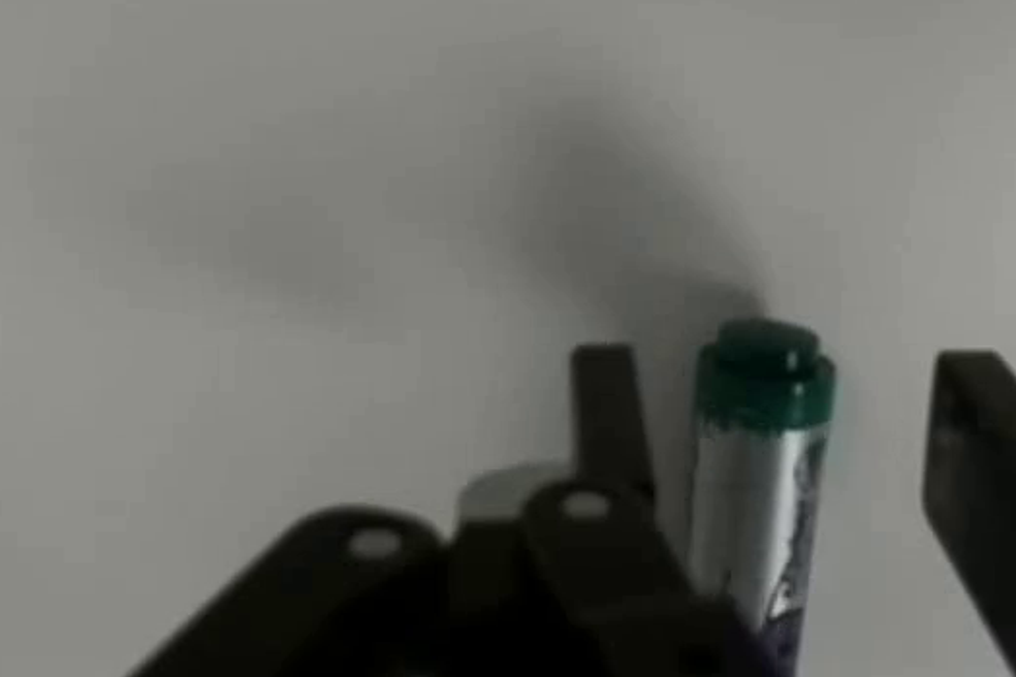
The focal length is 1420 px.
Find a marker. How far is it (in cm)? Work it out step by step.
Position in the image: (759, 482)
Endpoints: (691, 487), (817, 499)
Apparent size = √((817 − 691)² + (499 − 487)²) = 127 px
Actual size ≈ 1.7 cm
Distance = focal length × actual size ÷ apparent size = 1420 × 1.7 ÷ 127 = 19.0 cm
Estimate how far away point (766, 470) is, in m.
0.193
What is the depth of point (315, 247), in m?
0.201
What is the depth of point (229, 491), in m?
0.210
